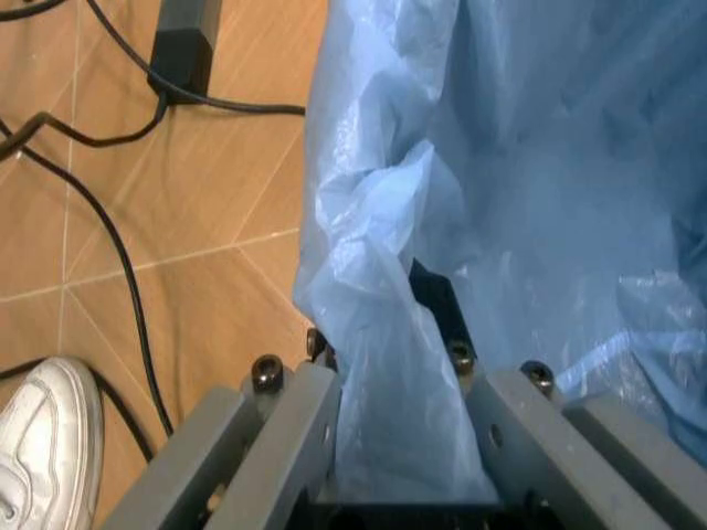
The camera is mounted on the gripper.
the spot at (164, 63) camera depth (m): 0.360
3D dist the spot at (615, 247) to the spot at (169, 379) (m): 0.349
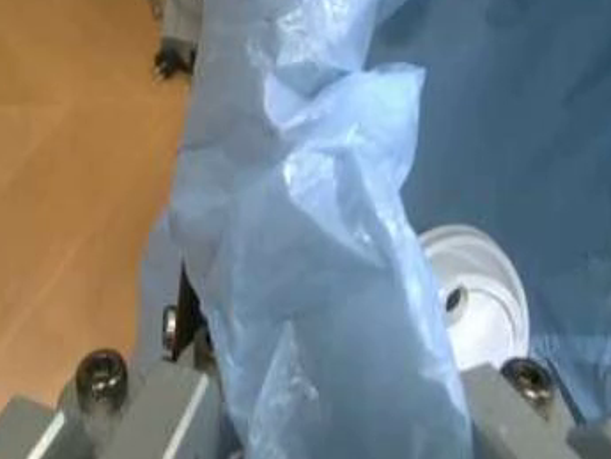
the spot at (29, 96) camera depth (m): 0.887
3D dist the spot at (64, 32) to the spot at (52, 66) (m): 0.058
